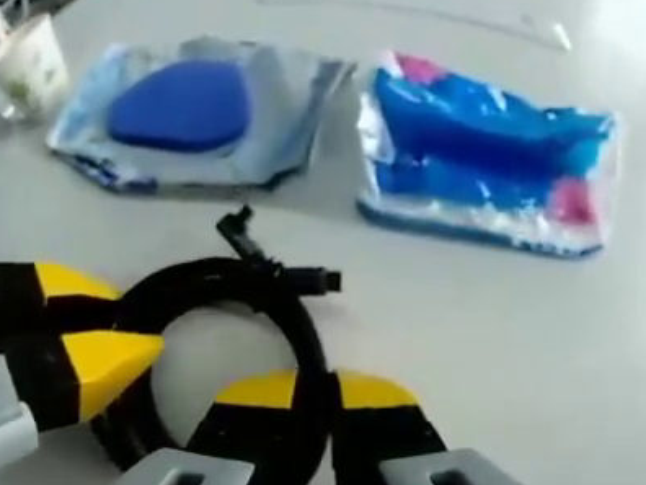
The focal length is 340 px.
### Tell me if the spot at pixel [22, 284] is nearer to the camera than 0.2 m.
Yes

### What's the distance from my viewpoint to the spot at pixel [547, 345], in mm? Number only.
127

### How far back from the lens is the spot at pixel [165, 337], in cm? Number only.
14.1

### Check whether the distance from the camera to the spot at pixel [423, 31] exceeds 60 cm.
No

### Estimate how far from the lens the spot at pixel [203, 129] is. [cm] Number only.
17.6

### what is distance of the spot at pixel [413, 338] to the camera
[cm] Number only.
13.5

